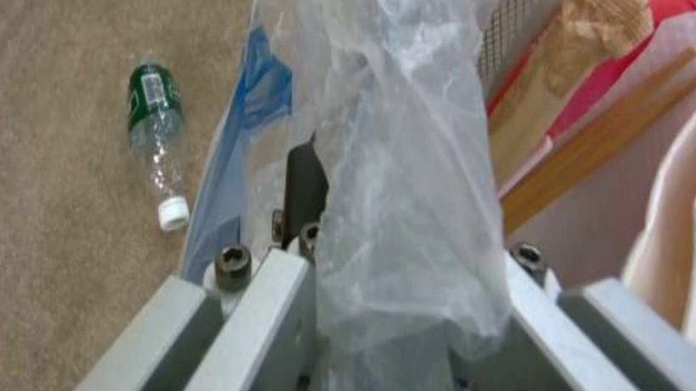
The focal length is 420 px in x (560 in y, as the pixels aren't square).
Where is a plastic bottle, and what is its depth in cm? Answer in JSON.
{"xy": [154, 145], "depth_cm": 43.4}
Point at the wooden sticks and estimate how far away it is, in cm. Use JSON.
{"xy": [600, 140], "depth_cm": 13.9}
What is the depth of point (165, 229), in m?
0.427
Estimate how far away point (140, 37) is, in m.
0.552
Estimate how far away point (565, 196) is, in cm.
14.4
